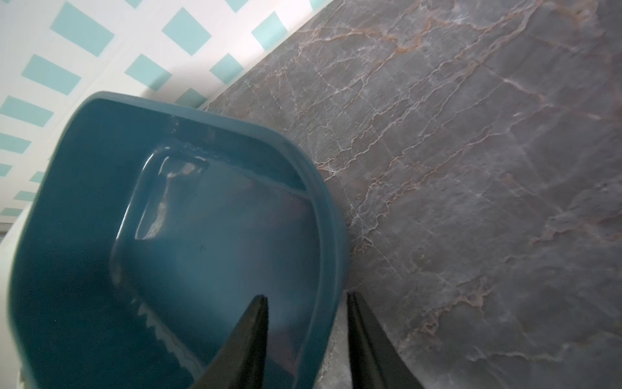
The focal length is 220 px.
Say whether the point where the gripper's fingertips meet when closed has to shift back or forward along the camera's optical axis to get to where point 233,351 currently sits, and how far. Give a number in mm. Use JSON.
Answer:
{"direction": "back", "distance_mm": 29}

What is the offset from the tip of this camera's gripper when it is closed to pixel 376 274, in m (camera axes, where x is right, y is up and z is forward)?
(0.037, 0.007, 0.023)

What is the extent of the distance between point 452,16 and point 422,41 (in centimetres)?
1.9

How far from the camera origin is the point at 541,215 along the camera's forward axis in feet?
0.30

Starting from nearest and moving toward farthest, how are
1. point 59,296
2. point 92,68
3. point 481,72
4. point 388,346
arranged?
point 388,346 → point 481,72 → point 59,296 → point 92,68

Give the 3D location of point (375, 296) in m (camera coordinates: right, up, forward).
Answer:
(0.037, -0.054, 0.116)

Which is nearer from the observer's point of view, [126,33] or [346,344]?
[346,344]

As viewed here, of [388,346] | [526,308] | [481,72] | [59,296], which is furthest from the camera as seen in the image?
[59,296]

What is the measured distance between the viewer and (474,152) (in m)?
0.11

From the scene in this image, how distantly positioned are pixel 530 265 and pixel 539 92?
7.4 cm

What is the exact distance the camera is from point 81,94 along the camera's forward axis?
217mm

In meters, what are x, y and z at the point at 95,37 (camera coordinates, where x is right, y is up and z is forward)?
(-0.177, 0.118, 0.182)

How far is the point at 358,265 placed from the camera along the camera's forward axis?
0.406 feet

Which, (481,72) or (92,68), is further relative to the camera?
(92,68)

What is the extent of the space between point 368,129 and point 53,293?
0.26 meters

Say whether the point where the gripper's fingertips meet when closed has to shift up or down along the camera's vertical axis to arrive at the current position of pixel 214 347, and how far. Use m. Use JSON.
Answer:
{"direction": "down", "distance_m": 0.051}

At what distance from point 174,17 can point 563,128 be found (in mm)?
267

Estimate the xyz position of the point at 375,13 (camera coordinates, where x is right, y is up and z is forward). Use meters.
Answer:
(0.049, 0.113, 0.151)

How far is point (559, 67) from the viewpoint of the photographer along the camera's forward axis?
0.10 m

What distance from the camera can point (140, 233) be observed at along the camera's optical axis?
0.20 meters

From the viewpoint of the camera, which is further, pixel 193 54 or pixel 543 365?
pixel 193 54

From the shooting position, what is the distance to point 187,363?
0.486ft

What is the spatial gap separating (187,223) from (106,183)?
0.09 meters

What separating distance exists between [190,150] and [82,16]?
0.397 ft

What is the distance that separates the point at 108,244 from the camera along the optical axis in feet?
0.66

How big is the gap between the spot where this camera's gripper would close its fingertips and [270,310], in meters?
0.05

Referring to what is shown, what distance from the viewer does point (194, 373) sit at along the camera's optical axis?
14.5cm
